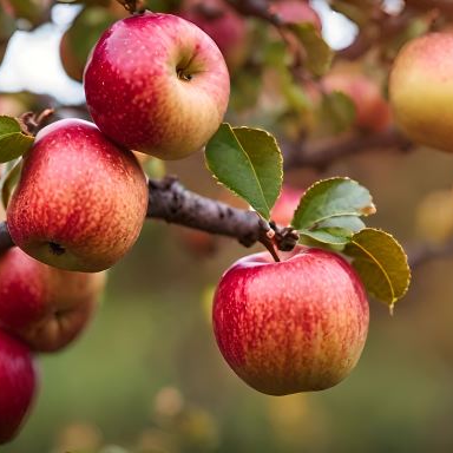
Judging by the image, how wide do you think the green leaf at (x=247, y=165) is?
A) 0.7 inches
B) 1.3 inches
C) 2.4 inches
B)
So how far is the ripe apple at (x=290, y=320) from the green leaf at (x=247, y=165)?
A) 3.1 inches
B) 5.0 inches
A)
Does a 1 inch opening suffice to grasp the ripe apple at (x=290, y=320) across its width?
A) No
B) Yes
A)
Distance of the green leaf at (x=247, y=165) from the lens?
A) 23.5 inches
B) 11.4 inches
A)
